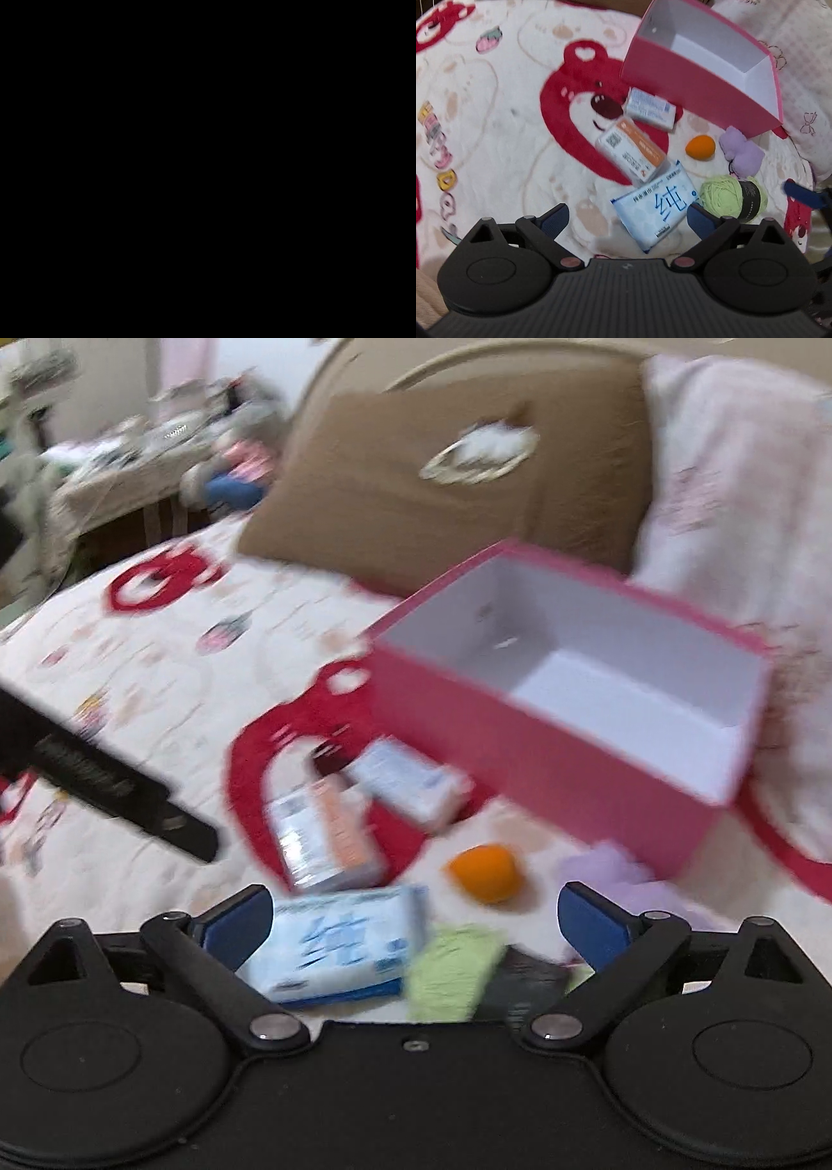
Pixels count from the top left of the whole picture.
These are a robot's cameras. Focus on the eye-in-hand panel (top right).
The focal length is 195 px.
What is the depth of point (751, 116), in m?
0.270
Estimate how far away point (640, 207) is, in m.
0.240
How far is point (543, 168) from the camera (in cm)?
23.4
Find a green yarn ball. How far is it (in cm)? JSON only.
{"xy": [733, 197], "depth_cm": 23.1}
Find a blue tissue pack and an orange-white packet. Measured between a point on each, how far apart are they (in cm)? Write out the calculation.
Blue tissue pack: pixel (655, 202), depth: about 24.7 cm
Orange-white packet: pixel (632, 153), depth: about 24.9 cm
Offset across the image: about 7.1 cm
Depth offset = 24.9 - 24.7 = 0.2 cm
Distance = sqrt(offset across the image^2 + depth offset^2) = sqrt(7.1^2 + 0.2^2) = 7.1 cm
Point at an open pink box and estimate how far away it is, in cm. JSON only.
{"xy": [689, 77], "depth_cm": 25.0}
